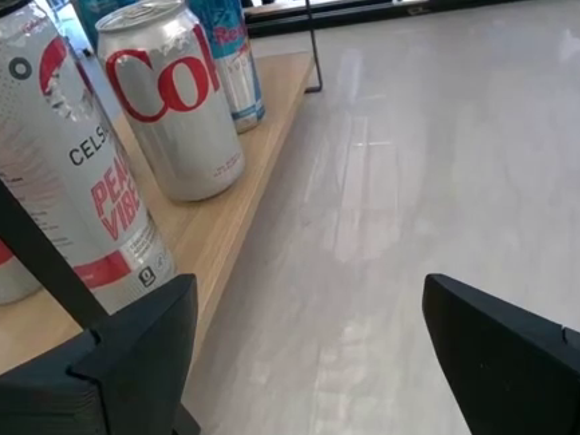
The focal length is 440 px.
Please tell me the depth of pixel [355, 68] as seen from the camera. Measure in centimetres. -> 53.6 centimetres.
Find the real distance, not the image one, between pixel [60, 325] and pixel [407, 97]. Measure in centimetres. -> Roughly 38.7 centimetres in a straight line.
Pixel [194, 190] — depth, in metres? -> Roughly 0.298 metres from the viewpoint.
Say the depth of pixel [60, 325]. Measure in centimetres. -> Depth: 24.0 centimetres.
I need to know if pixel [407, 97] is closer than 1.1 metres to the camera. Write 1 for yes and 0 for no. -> 1
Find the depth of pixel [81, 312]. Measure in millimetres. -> 156 millimetres, roughly.
